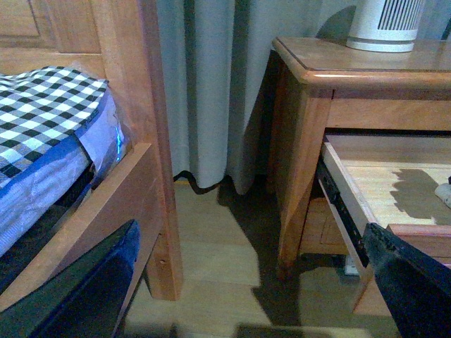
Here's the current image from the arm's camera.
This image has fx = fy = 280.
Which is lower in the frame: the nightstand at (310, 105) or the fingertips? The fingertips
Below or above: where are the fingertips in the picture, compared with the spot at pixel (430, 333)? Above
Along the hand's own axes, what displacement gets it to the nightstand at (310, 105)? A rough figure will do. 12 cm right, 5 cm down, 33 cm forward
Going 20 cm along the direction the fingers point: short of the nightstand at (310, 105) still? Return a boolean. True
